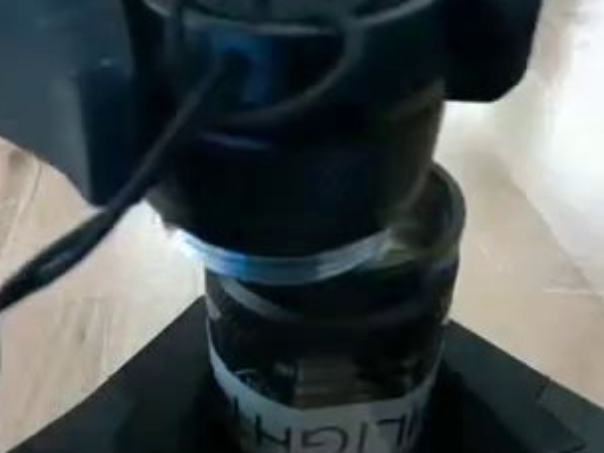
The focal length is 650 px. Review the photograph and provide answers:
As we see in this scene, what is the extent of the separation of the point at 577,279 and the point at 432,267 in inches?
6.64

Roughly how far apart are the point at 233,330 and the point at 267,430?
1.3 cm

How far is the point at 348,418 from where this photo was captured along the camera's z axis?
0.229 ft

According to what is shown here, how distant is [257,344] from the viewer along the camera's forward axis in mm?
66

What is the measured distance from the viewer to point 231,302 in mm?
65

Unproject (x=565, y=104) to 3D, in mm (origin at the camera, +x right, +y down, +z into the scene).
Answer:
(121, -57, 307)

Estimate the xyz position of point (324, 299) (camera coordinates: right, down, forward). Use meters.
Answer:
(0.002, 0.007, 0.062)

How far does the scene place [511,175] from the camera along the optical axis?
0.261m

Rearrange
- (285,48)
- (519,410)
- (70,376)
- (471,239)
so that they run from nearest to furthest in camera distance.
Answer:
(285,48) < (519,410) < (70,376) < (471,239)

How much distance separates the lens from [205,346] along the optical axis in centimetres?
8.2

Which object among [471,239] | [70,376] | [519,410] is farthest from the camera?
[471,239]

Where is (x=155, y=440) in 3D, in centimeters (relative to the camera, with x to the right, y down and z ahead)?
(-1.4, 2.0, 6.0)

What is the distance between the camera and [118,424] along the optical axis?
62mm

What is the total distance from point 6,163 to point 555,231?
0.221 metres

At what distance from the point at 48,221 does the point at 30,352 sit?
65 mm

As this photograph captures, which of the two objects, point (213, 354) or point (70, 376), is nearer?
point (213, 354)

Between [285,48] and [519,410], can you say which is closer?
[285,48]

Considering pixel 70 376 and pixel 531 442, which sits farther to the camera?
pixel 70 376

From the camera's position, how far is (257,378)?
0.068 metres

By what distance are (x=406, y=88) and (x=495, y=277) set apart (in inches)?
6.87

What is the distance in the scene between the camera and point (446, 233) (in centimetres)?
6.5

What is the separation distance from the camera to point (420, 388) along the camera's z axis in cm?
7.3
